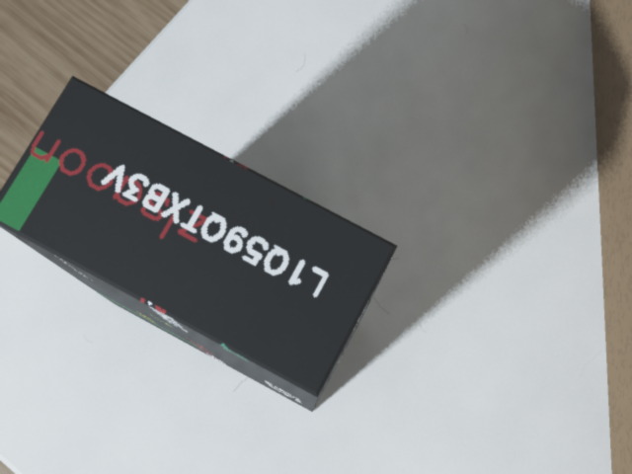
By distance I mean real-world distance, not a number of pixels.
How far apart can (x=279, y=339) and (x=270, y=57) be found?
19.8cm

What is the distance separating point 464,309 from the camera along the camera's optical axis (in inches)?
14.26

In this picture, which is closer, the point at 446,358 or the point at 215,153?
the point at 215,153

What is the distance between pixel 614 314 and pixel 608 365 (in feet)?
0.068

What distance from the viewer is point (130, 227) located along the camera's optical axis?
0.213 meters

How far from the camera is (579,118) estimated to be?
378mm

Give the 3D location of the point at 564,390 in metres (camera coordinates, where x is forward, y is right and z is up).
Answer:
(0.356, 0.094, -0.058)

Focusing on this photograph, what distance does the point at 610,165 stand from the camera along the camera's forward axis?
358 mm

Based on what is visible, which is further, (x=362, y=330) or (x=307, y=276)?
(x=362, y=330)

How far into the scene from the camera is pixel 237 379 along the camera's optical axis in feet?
1.167

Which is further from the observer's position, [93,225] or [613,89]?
[613,89]

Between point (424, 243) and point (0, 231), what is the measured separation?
0.540 feet

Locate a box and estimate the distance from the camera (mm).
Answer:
(194, 241), 213 mm

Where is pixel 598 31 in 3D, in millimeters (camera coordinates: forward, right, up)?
(376, 112, 82)

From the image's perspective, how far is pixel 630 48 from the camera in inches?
13.30

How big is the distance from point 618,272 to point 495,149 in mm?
68

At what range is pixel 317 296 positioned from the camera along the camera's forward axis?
0.210 m

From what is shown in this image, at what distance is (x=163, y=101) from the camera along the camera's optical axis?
37.8 centimetres
